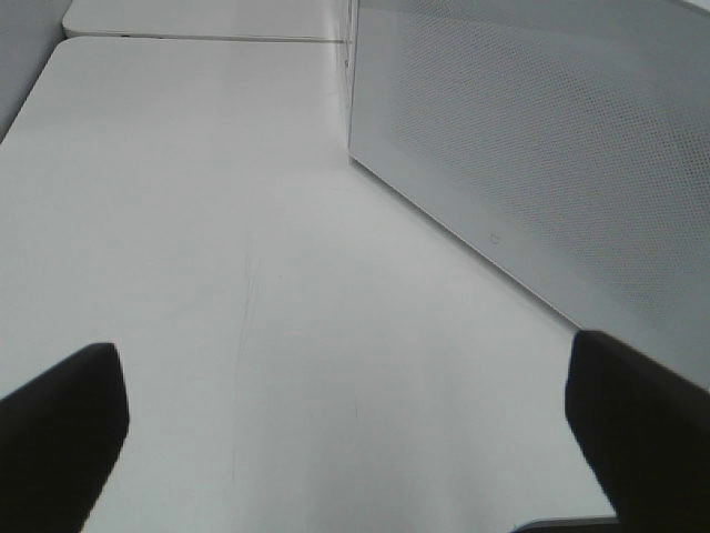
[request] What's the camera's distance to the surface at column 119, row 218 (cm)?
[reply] 50.4cm
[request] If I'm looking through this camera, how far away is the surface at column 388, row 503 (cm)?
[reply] 34.9cm
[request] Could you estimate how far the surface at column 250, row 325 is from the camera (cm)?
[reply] 43.3cm
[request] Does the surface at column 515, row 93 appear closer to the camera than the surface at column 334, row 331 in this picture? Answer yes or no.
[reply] Yes
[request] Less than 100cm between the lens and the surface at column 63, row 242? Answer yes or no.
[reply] Yes
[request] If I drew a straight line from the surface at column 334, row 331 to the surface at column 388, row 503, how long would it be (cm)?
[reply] 13.2cm
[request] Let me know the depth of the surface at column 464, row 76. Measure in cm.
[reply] 39.5cm
